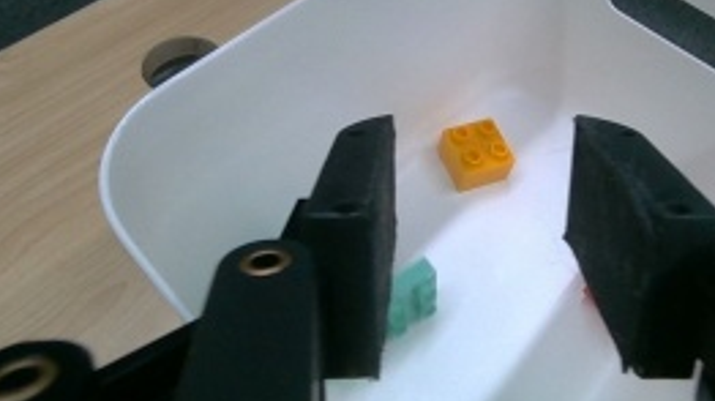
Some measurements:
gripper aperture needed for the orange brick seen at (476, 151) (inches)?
Best guess: 1.5 in.
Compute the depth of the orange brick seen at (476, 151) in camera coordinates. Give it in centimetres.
About 32.4 cm.
